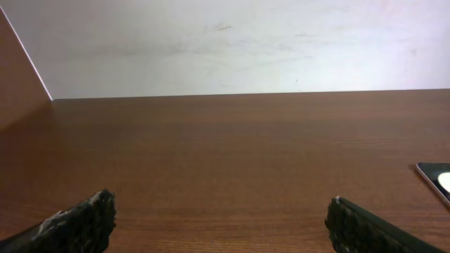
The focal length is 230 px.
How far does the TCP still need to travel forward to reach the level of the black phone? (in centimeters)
approx. 20.0 cm
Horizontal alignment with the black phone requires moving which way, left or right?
right
